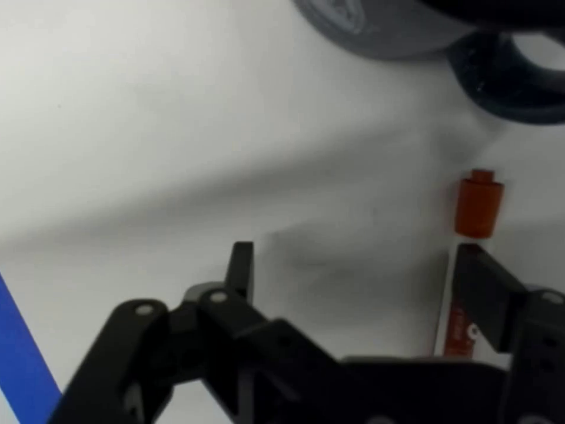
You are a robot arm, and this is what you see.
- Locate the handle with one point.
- x=534, y=108
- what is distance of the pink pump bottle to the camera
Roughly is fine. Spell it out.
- Pink pump bottle not visible.
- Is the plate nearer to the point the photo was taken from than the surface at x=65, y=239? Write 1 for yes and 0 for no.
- Not in this picture.
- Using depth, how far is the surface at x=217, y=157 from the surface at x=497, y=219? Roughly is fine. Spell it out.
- Thirteen centimetres.
